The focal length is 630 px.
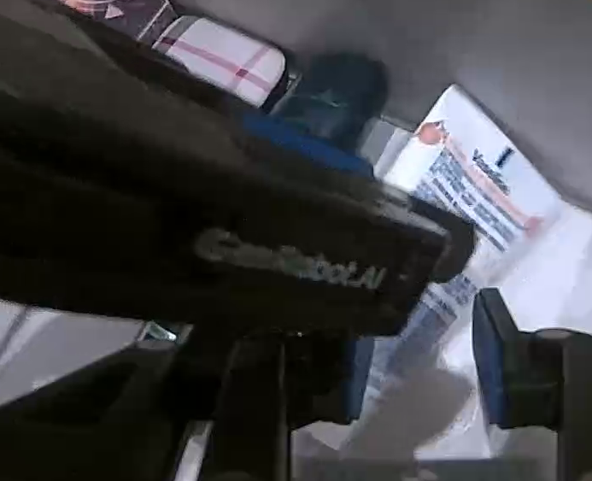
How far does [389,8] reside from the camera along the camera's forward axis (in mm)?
167

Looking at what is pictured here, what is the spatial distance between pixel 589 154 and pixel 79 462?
16.1 cm

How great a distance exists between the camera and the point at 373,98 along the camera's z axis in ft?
0.694

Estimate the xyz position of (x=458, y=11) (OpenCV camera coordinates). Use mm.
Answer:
(40, -58, 151)

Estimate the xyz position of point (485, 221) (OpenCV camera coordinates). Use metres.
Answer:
(0.060, -0.005, 0.198)

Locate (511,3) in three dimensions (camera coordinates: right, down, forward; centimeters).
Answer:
(4.9, -5.5, 13.6)

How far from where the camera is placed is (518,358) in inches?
3.79

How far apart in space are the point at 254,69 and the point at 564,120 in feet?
0.380

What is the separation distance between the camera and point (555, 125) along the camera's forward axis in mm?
170

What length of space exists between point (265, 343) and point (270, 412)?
0.067 feet

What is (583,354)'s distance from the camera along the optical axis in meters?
0.087

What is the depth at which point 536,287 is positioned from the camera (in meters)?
0.194

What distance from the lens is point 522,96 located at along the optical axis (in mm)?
168

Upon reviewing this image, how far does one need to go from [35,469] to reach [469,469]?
4.6 centimetres

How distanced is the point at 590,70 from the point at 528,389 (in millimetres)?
89

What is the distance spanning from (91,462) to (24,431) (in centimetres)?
1.1

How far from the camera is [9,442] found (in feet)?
0.224

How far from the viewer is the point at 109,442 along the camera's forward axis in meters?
0.069
